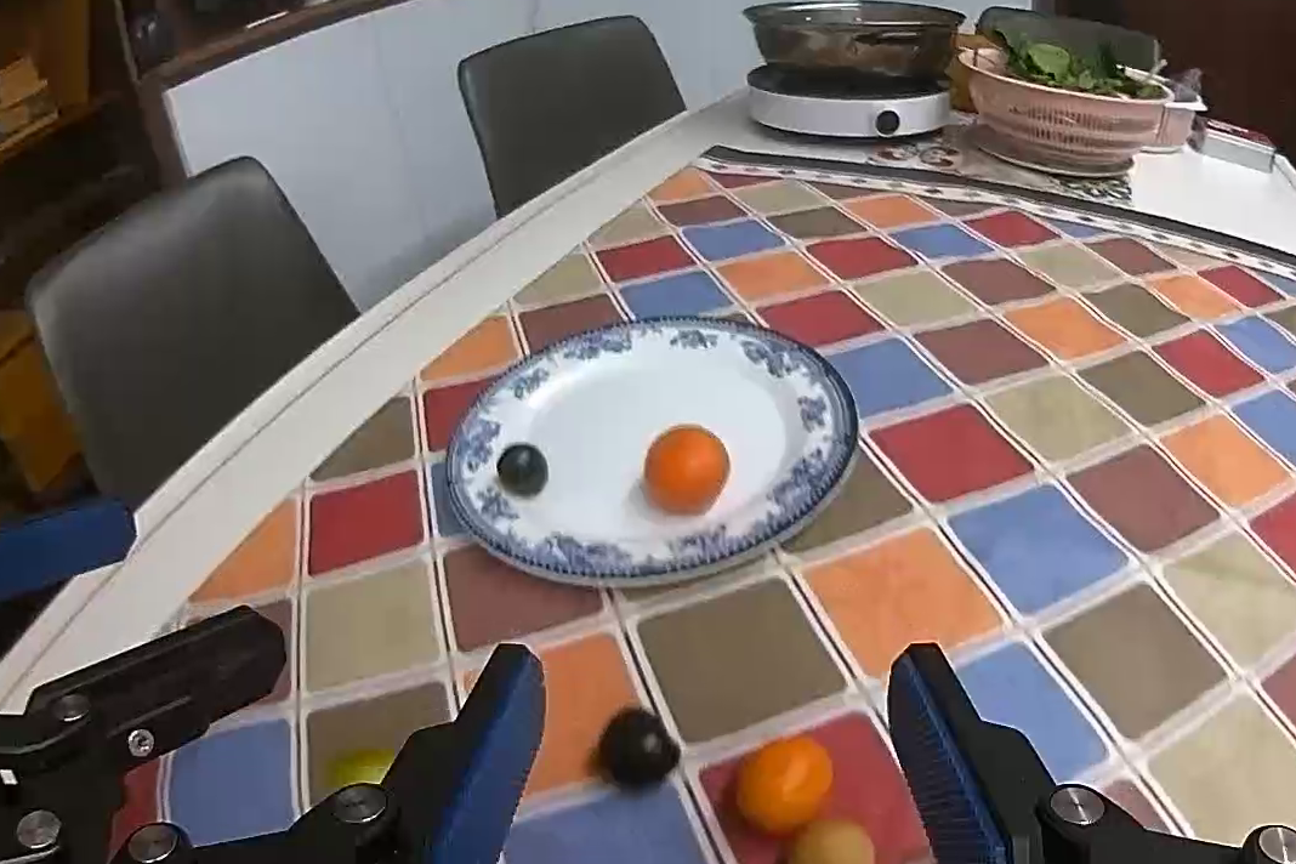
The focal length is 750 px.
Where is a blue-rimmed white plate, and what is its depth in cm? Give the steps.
Pixel: (803, 401)
Edge pixels: (446, 478), (858, 427)
Apparent size = √((858 - 446)² + (478 - 427)²) = 415 px
Actual size ≈ 21.2 cm
Distance = focal length · actual size / apparent size = 750 · 21.2 / 415 = 38.3 cm
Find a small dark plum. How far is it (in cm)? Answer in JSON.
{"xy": [521, 470], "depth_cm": 35.7}
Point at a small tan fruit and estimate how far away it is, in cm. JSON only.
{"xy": [830, 858], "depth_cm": 20.4}
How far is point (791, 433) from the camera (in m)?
0.385
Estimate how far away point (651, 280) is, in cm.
54.6
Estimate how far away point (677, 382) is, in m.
0.431
